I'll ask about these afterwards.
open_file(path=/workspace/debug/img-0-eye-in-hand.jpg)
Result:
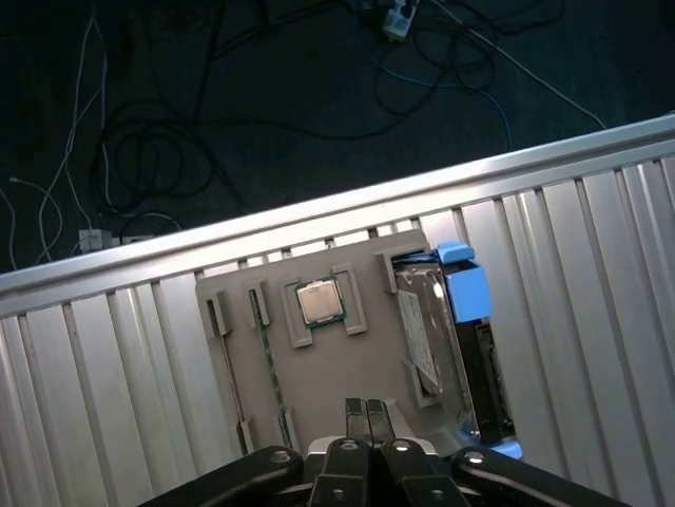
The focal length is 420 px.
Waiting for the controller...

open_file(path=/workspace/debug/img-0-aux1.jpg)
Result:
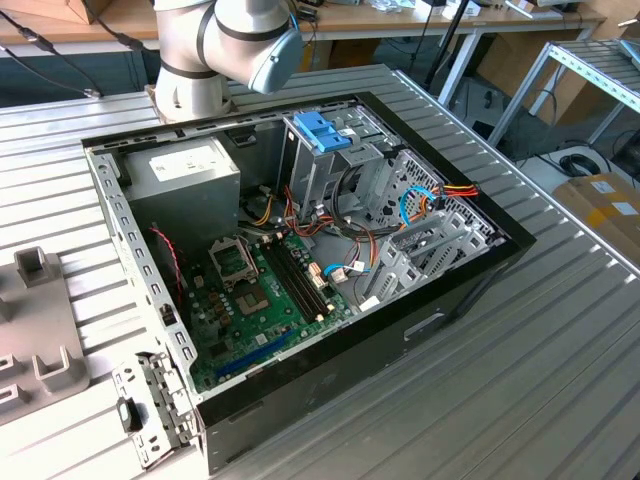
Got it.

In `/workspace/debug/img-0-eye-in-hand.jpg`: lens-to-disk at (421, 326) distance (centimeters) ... 28.3
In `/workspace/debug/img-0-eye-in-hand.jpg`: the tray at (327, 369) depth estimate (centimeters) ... 36.3
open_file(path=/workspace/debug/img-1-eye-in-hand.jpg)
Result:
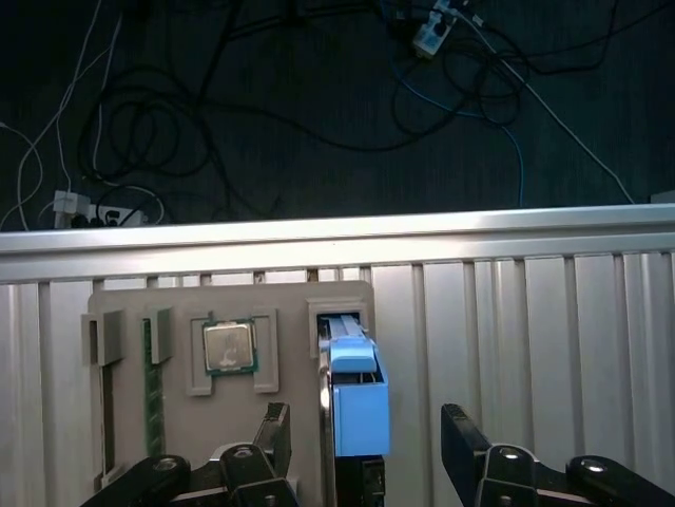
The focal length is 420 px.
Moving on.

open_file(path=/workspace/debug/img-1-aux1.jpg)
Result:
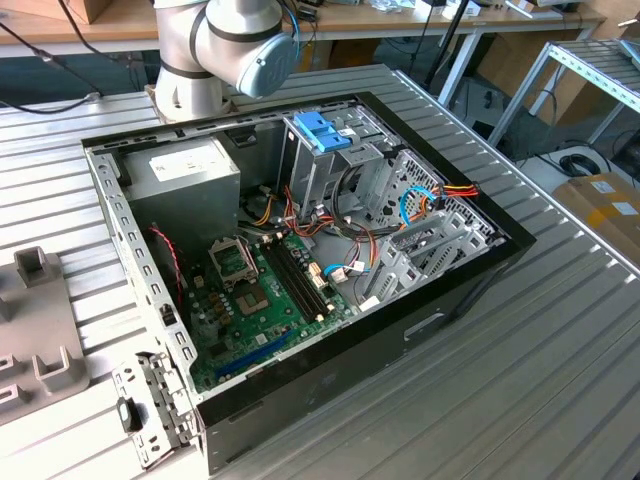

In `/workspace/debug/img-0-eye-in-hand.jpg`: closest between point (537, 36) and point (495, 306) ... point (495, 306)
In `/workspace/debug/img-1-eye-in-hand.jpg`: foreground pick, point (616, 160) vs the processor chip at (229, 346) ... processor chip at (229, 346)
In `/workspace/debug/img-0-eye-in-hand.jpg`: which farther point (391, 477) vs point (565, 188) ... point (565, 188)
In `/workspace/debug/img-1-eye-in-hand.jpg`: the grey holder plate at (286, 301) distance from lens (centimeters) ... 30.5
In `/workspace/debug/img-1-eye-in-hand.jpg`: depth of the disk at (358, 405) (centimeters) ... 15.4
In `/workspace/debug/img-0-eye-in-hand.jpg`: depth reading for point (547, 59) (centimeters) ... 124.9
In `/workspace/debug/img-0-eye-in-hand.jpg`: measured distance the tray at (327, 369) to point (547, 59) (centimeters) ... 129.9
